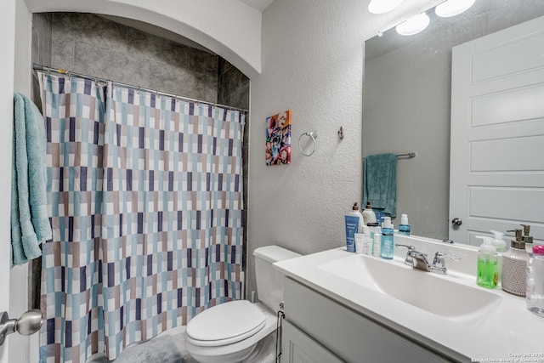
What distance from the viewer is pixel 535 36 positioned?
742mm

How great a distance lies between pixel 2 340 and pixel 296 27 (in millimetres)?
1908

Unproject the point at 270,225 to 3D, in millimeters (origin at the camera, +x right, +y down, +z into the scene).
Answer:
(-10, 340, 1809)

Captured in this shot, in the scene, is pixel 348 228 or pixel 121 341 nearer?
pixel 348 228

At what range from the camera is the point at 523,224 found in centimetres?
76

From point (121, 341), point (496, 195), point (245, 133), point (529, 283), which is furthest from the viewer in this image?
point (245, 133)

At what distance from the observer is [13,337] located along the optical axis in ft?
3.52

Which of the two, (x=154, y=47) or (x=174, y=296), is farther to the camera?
(x=154, y=47)

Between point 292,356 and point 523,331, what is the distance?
667 mm

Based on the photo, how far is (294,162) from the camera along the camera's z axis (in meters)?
1.59

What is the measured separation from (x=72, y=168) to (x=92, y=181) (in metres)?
0.12

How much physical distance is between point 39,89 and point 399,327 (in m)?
2.11

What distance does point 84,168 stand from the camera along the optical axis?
4.69 feet

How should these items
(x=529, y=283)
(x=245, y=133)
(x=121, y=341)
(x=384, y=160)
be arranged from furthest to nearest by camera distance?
(x=245, y=133) > (x=121, y=341) > (x=384, y=160) > (x=529, y=283)

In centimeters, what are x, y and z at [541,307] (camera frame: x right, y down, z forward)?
(67, 32, 59)

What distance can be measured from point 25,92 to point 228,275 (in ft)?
5.87

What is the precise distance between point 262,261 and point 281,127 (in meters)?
0.93

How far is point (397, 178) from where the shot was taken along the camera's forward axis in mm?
1100

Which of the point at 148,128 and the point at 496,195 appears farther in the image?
the point at 148,128

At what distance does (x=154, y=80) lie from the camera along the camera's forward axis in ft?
7.16

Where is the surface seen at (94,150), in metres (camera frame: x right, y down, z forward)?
(-1.12, -0.19, 1.49)

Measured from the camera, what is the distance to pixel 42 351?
1.39 meters

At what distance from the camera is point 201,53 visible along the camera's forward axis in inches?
95.7
